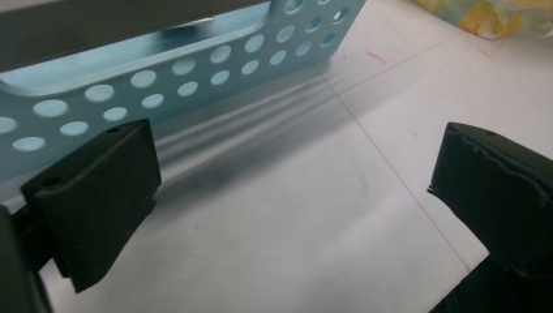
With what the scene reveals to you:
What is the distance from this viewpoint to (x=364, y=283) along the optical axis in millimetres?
123

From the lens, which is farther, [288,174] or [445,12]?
[445,12]

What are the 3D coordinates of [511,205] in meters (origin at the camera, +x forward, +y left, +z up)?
(0.062, -0.052, -0.011)

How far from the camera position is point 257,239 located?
0.403 feet

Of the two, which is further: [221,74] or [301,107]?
[301,107]

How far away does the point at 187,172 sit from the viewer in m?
0.129

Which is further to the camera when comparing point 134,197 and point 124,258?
point 124,258

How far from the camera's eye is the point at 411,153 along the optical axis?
0.498ft

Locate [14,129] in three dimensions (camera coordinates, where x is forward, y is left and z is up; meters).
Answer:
(0.090, 0.084, 0.009)

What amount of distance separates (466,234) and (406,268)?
1.52 inches

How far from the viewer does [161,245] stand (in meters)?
0.116

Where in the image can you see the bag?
(481,13)

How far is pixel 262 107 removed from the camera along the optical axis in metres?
0.148

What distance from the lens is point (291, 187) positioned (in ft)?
0.440

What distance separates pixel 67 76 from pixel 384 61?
0.172m

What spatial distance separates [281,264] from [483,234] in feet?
0.247

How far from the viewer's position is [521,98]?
0.180m
